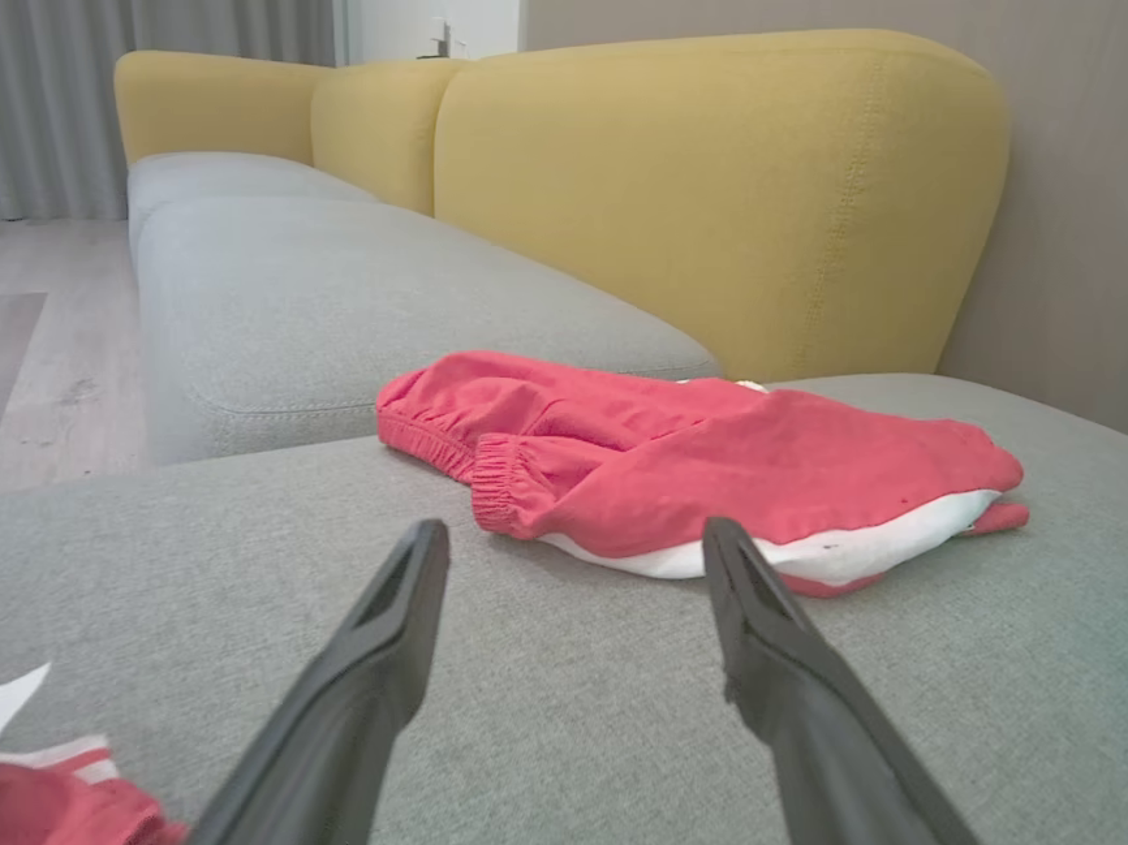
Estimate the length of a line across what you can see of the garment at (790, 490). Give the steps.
Physical span ≈ 32.9 cm
Endpoints: (385, 441), (1026, 519)
Span in the image = √((1026 - 385)² + (519 - 441)²) = 646 px
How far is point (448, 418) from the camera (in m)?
0.320
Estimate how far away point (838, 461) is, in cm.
30.5
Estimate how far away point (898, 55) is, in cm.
60.9
